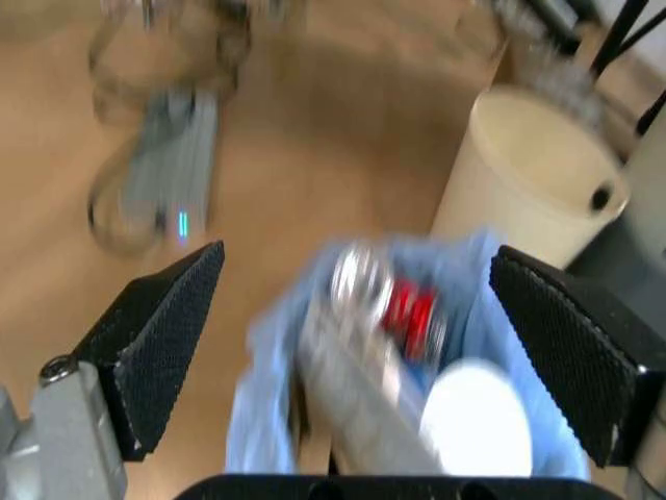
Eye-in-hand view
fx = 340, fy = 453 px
farther item, the spot at x=273, y=384 vs the spot at x=235, y=375: the spot at x=235, y=375
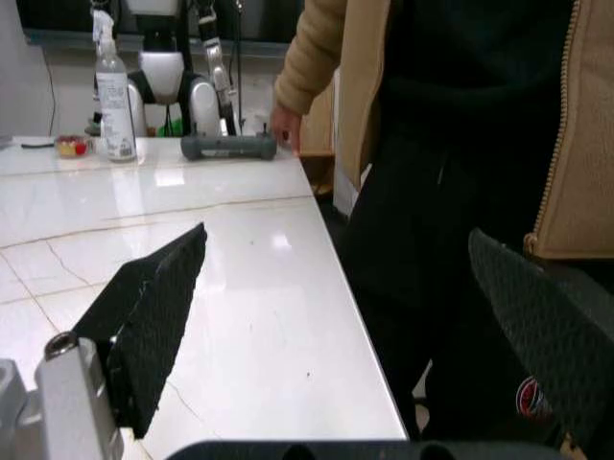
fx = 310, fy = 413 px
farther item, the spot at x=262, y=20 vs the spot at x=415, y=278: the spot at x=262, y=20
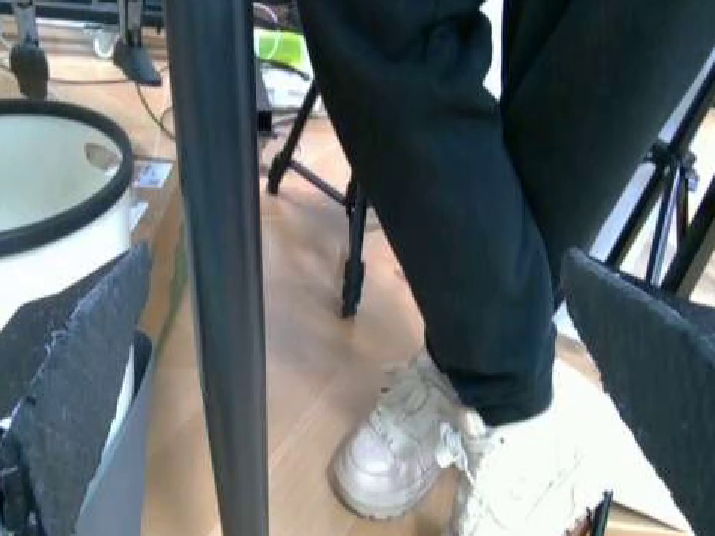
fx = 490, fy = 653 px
farther item, the spot at x=179, y=324 vs the spot at x=315, y=136: the spot at x=315, y=136
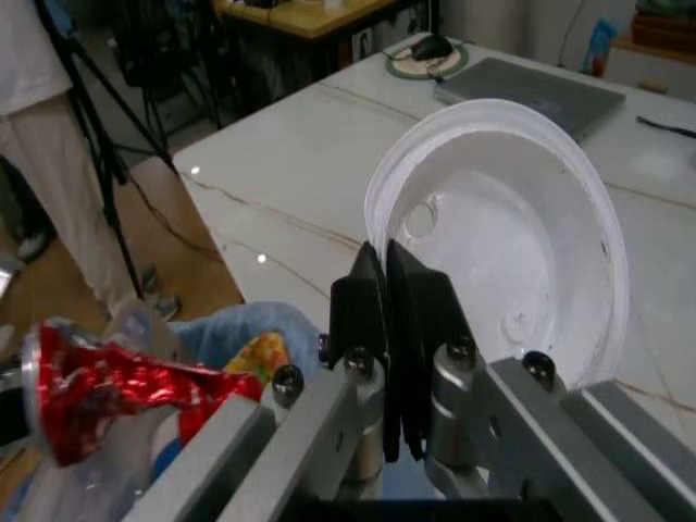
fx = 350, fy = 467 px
farther item, the spot at x=429, y=184 vs the spot at x=266, y=148: the spot at x=266, y=148
